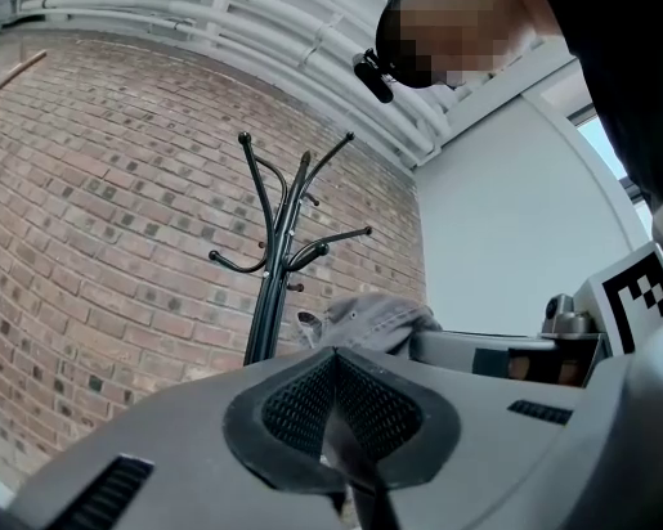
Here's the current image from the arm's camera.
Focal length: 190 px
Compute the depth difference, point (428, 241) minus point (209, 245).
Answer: 28.1 inches farther.
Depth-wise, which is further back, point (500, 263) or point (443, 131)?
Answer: Point (443, 131), I'd say.
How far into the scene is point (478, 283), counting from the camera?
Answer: Somewhere near 35.6 inches.
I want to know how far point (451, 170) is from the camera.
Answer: Around 49.5 inches.
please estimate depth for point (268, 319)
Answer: It's roughly 12.2 inches from the lens.
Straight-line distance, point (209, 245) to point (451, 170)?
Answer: I get 64.2 inches.
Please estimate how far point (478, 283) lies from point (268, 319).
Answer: About 42.4 inches.
